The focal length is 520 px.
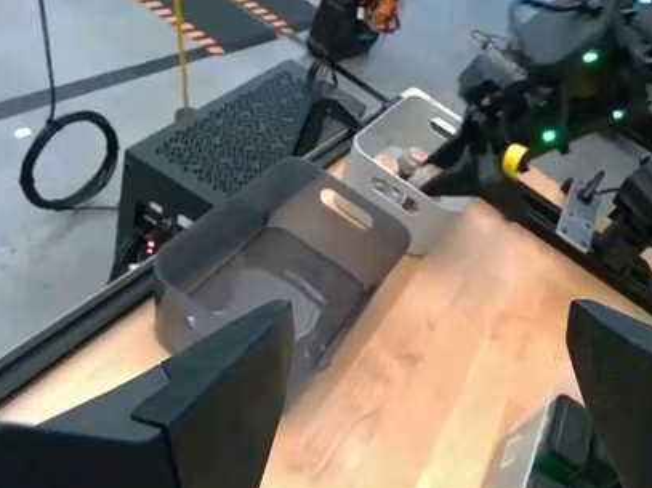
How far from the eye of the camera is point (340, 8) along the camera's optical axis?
2507 millimetres

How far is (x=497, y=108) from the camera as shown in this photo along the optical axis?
440mm

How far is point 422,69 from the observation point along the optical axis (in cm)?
294.7

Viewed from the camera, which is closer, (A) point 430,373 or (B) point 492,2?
(A) point 430,373

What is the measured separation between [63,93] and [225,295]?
1717 millimetres

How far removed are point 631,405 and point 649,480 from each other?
0.011m

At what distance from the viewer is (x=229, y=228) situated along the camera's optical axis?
0.460 m

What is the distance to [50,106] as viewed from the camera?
1.787m

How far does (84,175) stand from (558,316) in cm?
142.3

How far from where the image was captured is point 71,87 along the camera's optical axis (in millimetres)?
1899

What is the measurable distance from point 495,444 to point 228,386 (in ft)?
1.405

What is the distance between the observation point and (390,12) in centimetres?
268.6

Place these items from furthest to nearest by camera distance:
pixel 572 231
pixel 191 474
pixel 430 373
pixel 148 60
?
1. pixel 148 60
2. pixel 572 231
3. pixel 430 373
4. pixel 191 474

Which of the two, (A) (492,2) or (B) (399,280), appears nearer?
(B) (399,280)

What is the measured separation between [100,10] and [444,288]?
7.492 ft

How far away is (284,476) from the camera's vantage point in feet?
1.198

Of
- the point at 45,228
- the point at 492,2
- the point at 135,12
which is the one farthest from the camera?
the point at 492,2

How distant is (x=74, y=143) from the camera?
165.6cm

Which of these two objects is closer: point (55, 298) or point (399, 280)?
point (399, 280)

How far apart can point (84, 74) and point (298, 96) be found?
1.106 metres

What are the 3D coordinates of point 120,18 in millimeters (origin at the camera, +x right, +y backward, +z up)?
(-869, -2300, 967)

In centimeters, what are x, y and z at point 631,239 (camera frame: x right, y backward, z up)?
(40.0, -63.9, 0.6)

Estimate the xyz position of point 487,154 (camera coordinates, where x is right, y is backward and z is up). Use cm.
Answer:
(14.5, -45.1, 8.0)
